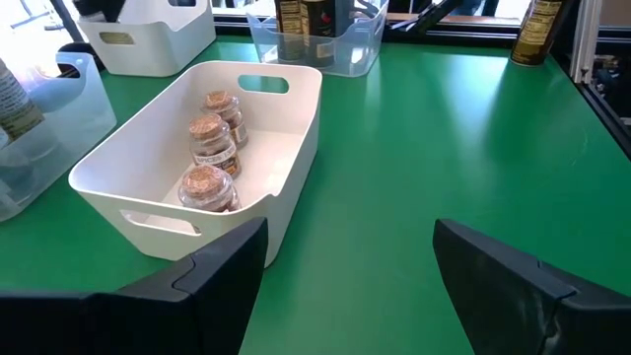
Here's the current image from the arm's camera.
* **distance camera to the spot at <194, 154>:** 28.2cm
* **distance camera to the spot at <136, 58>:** 47.4cm
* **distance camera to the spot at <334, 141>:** 35.7cm
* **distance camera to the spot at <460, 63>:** 48.5cm
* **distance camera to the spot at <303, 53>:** 46.0cm
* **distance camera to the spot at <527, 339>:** 6.4cm
